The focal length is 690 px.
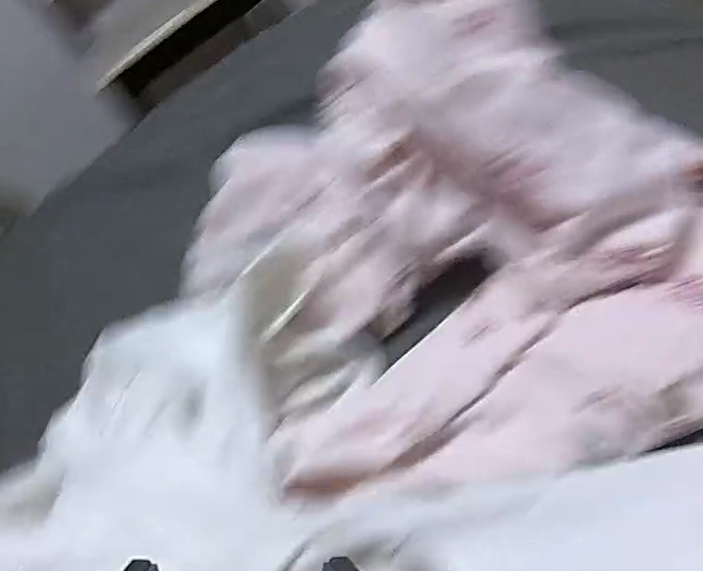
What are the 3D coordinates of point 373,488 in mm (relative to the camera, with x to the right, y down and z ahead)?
(9, 77, 258)

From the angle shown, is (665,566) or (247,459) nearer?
(665,566)

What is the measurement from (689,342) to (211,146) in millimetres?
425

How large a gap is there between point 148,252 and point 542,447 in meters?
0.34

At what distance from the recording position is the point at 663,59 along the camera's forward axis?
38.7 cm

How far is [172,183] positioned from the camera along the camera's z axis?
1.806 ft

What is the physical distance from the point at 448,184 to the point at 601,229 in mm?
72

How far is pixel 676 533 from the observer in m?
0.20

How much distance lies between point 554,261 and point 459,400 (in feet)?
0.24

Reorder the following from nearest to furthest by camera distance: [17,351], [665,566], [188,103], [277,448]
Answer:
1. [665,566]
2. [277,448]
3. [17,351]
4. [188,103]

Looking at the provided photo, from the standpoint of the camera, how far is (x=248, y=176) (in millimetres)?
412

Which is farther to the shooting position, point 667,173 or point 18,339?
point 18,339

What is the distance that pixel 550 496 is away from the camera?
0.23 m

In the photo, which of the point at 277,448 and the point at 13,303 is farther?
the point at 13,303

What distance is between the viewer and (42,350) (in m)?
0.48

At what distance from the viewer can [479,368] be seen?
0.906 ft

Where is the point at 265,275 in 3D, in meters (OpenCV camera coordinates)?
(-0.039, -0.005, 0.315)

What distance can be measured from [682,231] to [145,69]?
3.980 ft

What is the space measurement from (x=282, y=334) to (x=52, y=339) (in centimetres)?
25.8

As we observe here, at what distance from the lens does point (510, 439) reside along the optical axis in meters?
0.24

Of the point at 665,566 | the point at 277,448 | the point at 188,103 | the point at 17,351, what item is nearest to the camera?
the point at 665,566

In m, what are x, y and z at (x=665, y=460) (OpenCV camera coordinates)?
(0.112, 0.056, 0.219)

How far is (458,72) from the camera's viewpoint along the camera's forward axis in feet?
0.99
